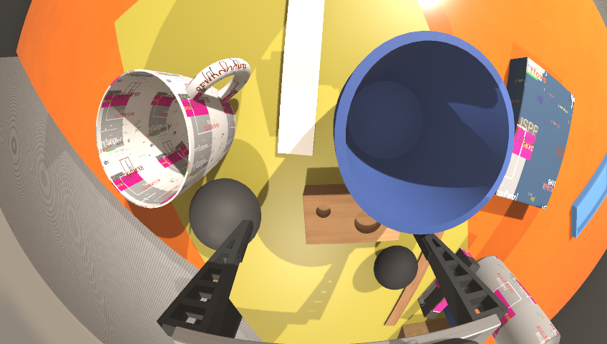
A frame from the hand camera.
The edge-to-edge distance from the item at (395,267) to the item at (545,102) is 3 inches.
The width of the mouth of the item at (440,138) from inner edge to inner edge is 3 inches.
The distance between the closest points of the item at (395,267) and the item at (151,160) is 6 inches.
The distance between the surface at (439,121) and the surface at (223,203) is 6 inches.
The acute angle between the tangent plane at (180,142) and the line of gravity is 90 degrees.
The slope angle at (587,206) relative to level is 0 degrees.
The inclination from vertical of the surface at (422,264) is 89 degrees.
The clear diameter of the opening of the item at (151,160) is 3 inches.
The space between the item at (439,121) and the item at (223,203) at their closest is 3 inches.
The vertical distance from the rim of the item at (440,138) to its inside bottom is 3 inches.
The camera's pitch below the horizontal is 72 degrees.
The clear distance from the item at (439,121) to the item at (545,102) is 3 inches.
